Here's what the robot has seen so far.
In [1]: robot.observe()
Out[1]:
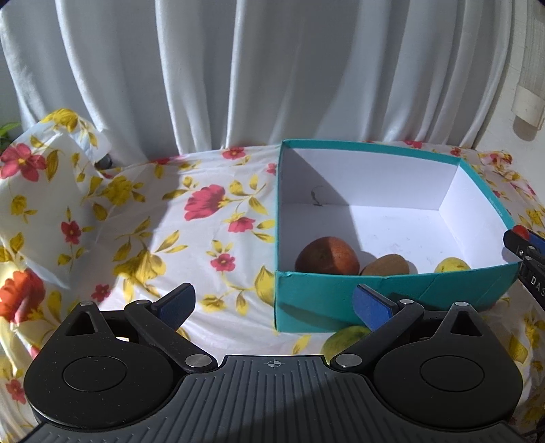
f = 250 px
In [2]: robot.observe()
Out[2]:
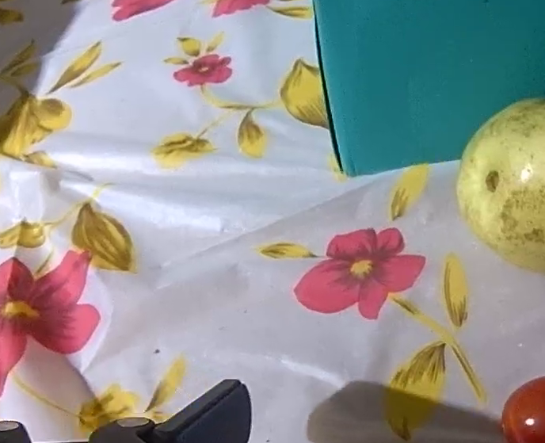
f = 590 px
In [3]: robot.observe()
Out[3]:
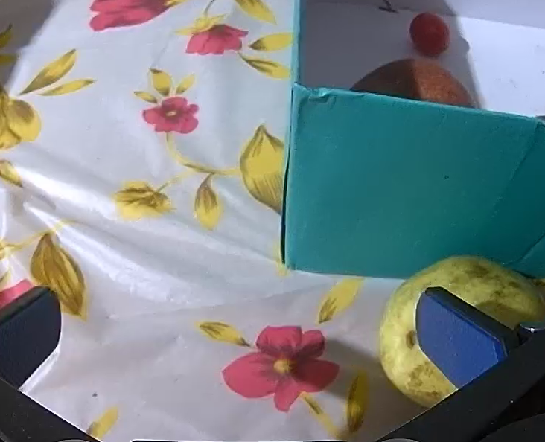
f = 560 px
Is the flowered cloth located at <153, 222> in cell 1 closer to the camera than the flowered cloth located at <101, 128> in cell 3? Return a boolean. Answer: False
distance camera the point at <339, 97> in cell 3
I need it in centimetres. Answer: Around 16.1 cm.
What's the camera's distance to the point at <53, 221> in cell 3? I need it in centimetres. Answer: Around 26.1 cm.
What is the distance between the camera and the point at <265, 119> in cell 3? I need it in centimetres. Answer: Around 30.4 cm.
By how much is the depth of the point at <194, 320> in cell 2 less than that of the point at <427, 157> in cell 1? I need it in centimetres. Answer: 10.6 cm.
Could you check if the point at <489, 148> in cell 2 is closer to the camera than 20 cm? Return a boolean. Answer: True
